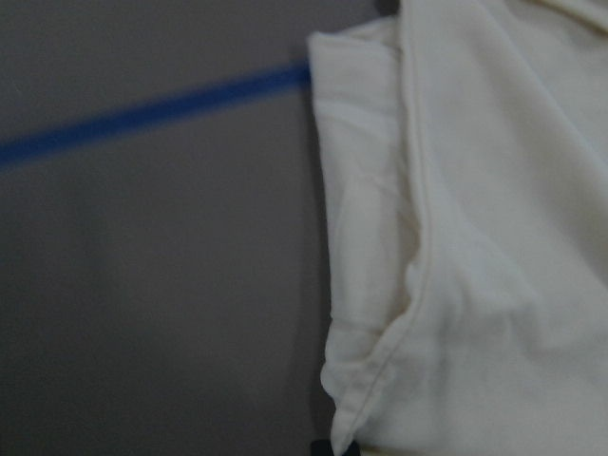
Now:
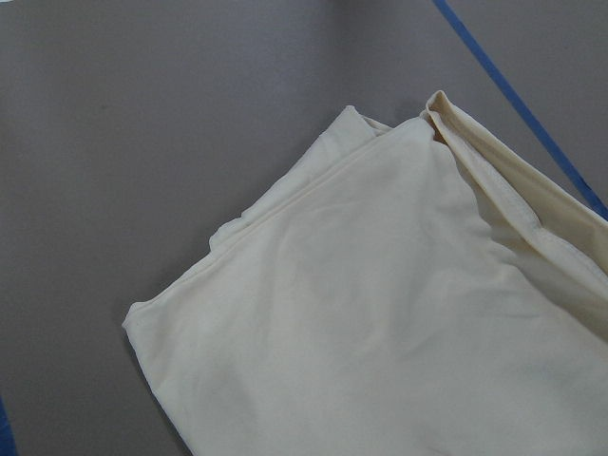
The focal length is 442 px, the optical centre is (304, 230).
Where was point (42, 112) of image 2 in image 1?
out of view
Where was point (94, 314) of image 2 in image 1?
out of view
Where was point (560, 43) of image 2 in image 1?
out of view
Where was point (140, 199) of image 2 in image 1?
out of view
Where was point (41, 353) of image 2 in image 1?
out of view
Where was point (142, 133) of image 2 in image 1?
out of view
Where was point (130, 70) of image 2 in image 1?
out of view
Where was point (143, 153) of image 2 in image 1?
out of view
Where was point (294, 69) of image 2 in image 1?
out of view
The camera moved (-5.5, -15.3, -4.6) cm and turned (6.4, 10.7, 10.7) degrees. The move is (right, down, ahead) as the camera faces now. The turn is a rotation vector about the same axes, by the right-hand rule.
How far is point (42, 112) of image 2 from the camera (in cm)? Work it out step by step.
Match in image 1: out of view, so can't triangulate
Estimated depth ≈ 30.3 cm
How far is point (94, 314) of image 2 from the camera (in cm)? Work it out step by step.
Match in image 1: out of view, so can't triangulate
Estimated depth ≈ 26.2 cm
